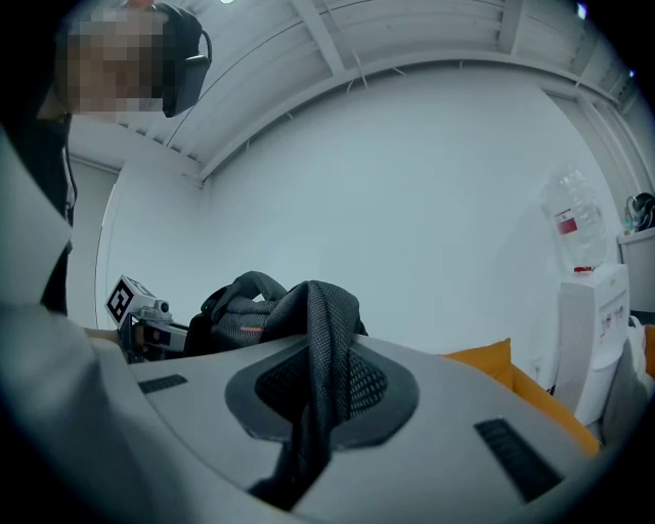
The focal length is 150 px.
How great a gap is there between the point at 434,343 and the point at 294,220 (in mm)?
985

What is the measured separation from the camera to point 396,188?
0.71 m

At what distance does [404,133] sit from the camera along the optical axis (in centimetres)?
69.9

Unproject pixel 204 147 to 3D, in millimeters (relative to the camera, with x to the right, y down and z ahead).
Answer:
(-1247, -1111, 1085)

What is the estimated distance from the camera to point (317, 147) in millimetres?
905

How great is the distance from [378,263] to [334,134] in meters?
0.89

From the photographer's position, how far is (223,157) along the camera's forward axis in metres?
1.16

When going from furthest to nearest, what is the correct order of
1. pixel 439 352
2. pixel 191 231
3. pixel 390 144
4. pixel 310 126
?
pixel 191 231 > pixel 310 126 > pixel 390 144 > pixel 439 352

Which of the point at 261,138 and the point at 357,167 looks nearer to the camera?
the point at 357,167

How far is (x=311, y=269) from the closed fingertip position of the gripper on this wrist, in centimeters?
74.2

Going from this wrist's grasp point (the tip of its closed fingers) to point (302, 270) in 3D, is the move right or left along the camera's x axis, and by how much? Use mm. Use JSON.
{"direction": "left", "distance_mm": 145}

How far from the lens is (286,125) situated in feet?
3.37

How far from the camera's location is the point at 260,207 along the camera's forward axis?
40.24 inches

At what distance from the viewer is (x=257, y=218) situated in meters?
1.02

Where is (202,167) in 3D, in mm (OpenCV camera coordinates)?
(-1396, -1011, 1263)

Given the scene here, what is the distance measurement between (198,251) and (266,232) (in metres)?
0.88

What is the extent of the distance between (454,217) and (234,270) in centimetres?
140.3

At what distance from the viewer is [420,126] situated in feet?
2.17

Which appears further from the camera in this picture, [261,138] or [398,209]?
[261,138]

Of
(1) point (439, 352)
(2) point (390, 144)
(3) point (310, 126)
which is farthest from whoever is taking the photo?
(3) point (310, 126)

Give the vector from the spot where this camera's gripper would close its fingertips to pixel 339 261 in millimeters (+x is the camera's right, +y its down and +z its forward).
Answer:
(58, -41, 683)

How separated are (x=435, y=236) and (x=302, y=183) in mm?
812

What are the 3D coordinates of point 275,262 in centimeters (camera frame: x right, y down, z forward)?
(-33.2, 2.1, 93.0)

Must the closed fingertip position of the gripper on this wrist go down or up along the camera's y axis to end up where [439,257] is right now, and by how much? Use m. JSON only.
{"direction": "up", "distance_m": 0.061}

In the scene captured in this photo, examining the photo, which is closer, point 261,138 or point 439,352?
point 439,352

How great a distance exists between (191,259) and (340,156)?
4.955 ft

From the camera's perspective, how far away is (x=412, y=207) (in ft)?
2.20
